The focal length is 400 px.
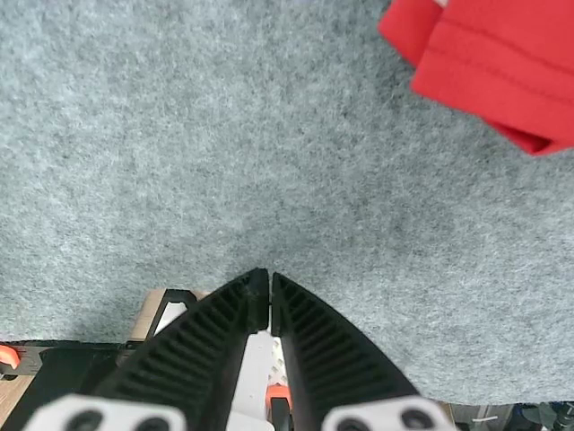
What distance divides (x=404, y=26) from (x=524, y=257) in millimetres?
136

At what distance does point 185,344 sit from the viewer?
0.097 meters

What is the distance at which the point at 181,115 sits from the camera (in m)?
0.174

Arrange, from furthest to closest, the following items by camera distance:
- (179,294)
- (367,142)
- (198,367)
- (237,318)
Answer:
1. (179,294)
2. (367,142)
3. (237,318)
4. (198,367)

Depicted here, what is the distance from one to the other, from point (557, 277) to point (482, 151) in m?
0.087

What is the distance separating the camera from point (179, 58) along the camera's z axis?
0.527 ft

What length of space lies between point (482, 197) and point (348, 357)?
0.122 meters

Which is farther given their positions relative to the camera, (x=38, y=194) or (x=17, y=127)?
(x=38, y=194)

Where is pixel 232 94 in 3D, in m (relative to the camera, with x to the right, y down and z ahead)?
(-0.026, -0.050, 0.167)

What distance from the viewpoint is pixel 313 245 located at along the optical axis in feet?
0.684

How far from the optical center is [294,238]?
0.680 feet

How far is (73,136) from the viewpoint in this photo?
0.609 feet

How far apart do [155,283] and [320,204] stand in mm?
112

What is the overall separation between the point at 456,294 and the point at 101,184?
0.192 m

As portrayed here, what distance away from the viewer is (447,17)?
9.7 centimetres

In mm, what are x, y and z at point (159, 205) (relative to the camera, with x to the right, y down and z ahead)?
(-69, -5, 203)

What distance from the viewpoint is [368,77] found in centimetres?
15.8

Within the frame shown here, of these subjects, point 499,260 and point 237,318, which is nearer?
point 237,318

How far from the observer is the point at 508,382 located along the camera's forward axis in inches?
10.06

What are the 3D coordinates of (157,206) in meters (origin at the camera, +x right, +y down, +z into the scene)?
(-0.070, -0.005, 0.204)

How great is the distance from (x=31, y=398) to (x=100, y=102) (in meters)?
0.198

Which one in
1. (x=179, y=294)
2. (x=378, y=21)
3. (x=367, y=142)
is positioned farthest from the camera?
(x=179, y=294)

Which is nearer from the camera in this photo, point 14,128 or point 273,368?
point 14,128
